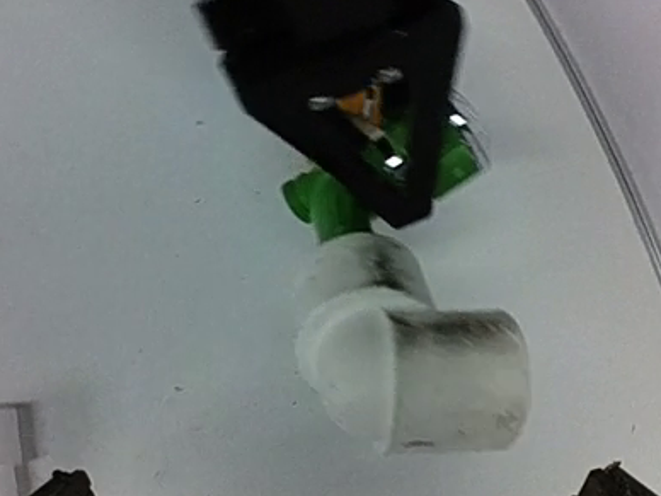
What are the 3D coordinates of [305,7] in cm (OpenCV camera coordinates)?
(-0.6, -5.9, 13.6)

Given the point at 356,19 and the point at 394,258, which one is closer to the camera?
the point at 356,19

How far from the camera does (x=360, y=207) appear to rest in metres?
0.203

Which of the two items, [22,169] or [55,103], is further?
[55,103]

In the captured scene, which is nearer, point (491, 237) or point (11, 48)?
point (11, 48)

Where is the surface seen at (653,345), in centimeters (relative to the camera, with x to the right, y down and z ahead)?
(27.6, 8.6, 44.9)

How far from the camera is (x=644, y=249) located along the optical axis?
1.593 ft

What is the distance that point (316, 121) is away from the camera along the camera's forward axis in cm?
16.8

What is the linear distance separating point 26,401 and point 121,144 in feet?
0.552

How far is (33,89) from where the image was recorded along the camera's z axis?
0.344 meters

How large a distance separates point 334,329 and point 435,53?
0.264 feet

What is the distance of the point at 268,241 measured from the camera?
364 millimetres

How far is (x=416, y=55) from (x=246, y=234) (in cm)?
22.5

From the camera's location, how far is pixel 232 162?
376mm

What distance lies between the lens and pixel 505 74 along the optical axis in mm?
503

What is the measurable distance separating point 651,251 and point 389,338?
48.2 centimetres

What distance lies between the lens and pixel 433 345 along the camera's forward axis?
0.432 feet
